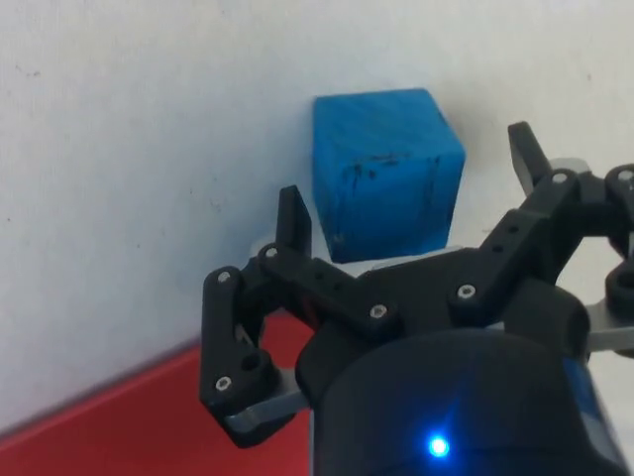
Tell me if the point at x=169, y=460 is farther away than the point at x=404, y=229.
Yes.
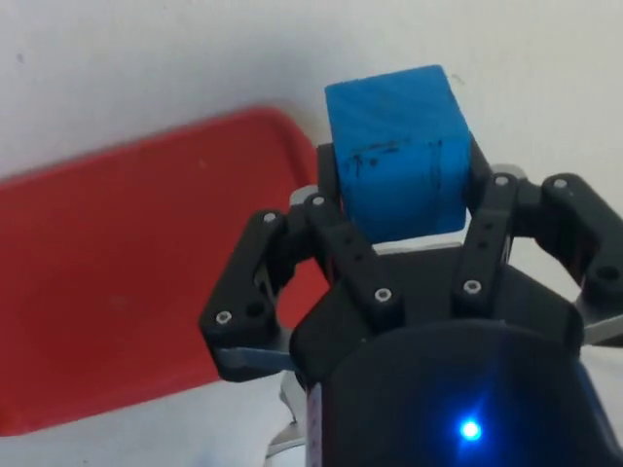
Tell me if the point at x=191, y=325 is farther away than the point at x=562, y=139.
Yes.
